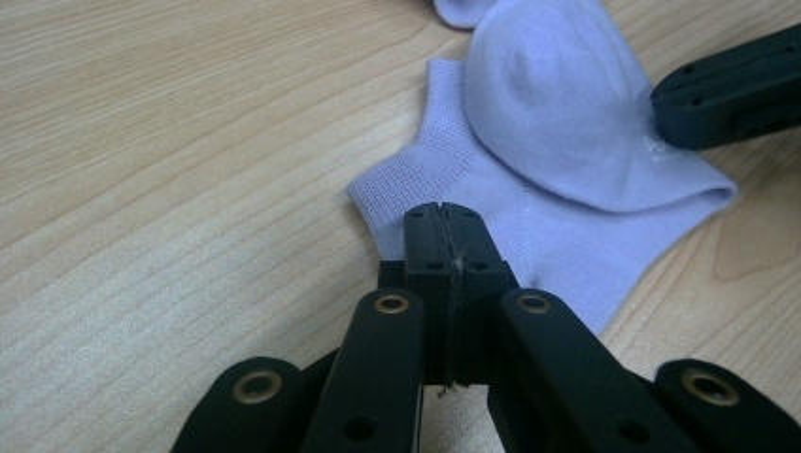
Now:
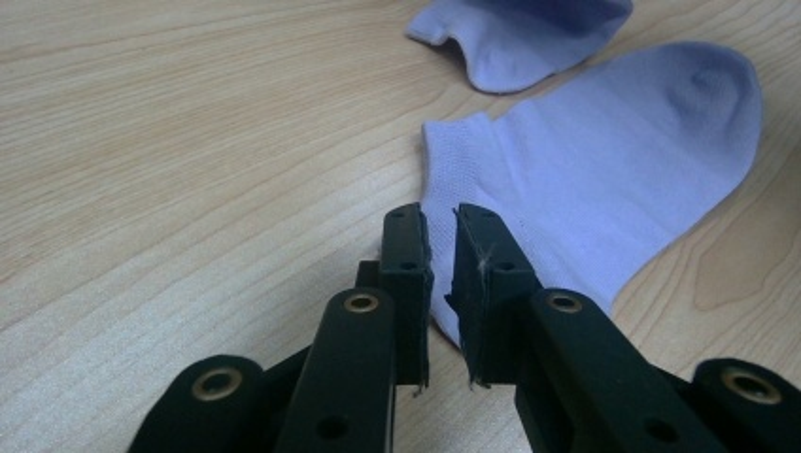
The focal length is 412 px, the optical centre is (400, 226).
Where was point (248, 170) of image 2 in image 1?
[187, 122]
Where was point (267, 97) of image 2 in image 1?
[214, 35]
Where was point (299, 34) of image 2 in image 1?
out of view
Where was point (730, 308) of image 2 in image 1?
[757, 278]
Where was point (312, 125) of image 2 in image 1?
[266, 67]
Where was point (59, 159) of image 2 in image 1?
out of view
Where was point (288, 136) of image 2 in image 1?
[236, 81]
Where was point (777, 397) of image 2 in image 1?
on the gripper
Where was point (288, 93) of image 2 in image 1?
[239, 30]
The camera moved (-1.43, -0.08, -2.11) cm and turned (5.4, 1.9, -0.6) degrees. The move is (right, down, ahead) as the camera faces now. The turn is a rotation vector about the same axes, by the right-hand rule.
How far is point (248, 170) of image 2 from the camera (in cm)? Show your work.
Same point in image 1: (187, 122)
Lens distortion: small
Without the rotation = (187, 122) rotated by (-5.4, -1.9, 0.6) degrees = (175, 159)
Parallax in x = 175 - 248 = -73 px
Pixels from centre = 175 - 400 = -225 px
Depth = (focal length · move right - pixels from centre · move ahead) / parallax = (412 · (-1.43) - (-225) · (-2.11)) / (-73) = (-589.16 - 474.75) / (-73) = -1063.91 / (-73) = 14.6 cm
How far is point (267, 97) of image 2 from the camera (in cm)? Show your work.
Same point in image 1: (214, 35)
Lens distortion: small
Without the rotation = (214, 35) rotated by (-5.4, -1.9, 0.6) degrees = (207, 76)
Parallax in x = 207 - 267 = -60 px
Pixels from centre = 207 - 400 = -193 px
Depth = (focal length · move right - pixels from centre · move ahead) / parallax = (412 · (-1.43) - (-193) · (-2.11)) / (-60) = (-589.16 - 407.23) / (-60) = -996.39 / (-60) = 16.6 cm
